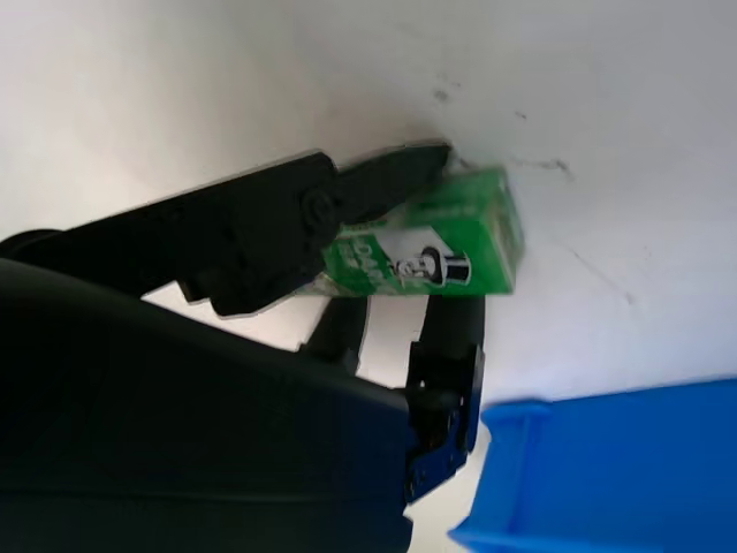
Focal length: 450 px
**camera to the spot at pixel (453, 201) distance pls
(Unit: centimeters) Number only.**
14.4

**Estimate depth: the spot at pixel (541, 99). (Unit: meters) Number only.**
0.140

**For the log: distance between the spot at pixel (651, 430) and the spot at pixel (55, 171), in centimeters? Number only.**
32.4

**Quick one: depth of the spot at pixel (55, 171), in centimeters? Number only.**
24.6

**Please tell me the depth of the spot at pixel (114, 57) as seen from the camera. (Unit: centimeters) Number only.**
18.3

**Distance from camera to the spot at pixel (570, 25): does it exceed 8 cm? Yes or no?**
yes

